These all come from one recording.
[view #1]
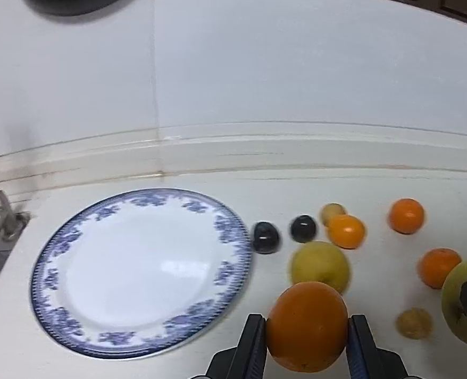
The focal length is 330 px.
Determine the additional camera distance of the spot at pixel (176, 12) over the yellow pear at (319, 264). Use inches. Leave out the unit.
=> 4.7
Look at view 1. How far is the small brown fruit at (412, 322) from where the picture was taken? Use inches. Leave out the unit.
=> 7.9
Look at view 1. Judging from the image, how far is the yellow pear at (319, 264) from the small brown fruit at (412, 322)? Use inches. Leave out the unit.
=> 3.4
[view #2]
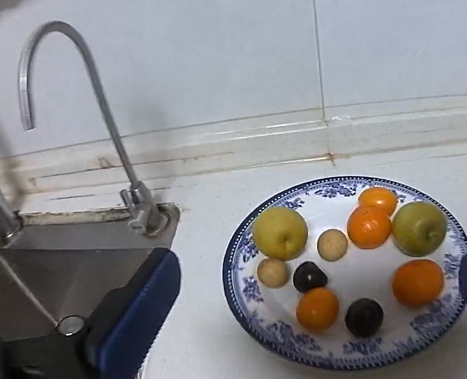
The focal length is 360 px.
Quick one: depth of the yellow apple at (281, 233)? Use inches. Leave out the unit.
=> 11.9
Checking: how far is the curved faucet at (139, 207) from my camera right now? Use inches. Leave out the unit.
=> 15.6
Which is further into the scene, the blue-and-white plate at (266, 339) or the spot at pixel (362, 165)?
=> spot at pixel (362, 165)
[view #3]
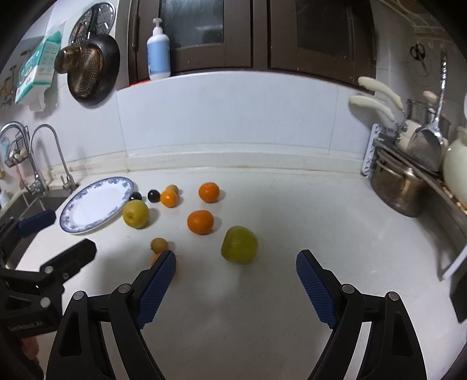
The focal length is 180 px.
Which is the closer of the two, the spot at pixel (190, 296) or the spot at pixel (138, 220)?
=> spot at pixel (190, 296)
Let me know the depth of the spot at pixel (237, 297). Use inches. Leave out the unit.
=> 7.6
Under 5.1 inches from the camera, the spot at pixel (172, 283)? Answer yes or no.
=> No.
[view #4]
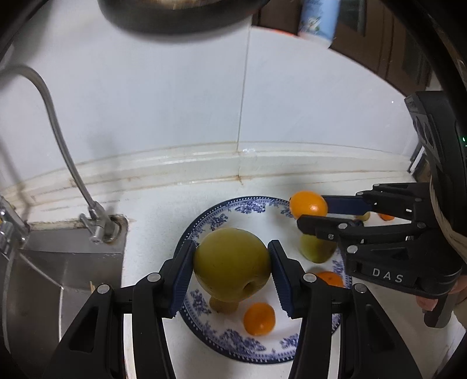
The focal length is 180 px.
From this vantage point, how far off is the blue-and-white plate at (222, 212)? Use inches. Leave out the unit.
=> 9.5
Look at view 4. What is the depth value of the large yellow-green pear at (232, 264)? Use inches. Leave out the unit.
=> 3.6
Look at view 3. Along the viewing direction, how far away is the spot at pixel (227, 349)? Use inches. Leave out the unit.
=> 5.5
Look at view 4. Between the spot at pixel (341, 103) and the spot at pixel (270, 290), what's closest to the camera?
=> spot at pixel (270, 290)
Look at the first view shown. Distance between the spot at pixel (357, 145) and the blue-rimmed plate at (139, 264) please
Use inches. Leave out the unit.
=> 12.8
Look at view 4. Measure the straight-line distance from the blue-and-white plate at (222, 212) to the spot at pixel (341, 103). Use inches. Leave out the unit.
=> 11.5
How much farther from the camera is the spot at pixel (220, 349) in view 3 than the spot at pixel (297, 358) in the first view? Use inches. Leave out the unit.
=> 1.6
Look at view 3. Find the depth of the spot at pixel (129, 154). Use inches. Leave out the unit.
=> 18.1
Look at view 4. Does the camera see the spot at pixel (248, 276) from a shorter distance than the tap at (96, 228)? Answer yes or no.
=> Yes.
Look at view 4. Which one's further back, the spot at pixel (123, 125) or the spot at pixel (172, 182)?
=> spot at pixel (172, 182)
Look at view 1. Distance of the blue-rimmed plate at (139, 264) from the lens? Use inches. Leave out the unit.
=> 11.6
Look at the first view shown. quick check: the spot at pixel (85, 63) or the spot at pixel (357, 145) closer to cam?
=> spot at pixel (85, 63)
